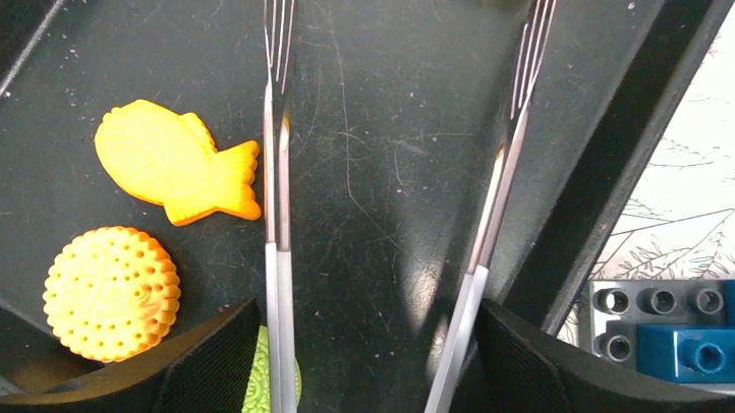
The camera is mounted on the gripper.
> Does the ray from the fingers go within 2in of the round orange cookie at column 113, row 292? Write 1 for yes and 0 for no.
0
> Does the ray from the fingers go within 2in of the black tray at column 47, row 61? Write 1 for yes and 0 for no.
0
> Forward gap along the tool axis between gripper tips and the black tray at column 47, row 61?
Approximately 8.6cm.
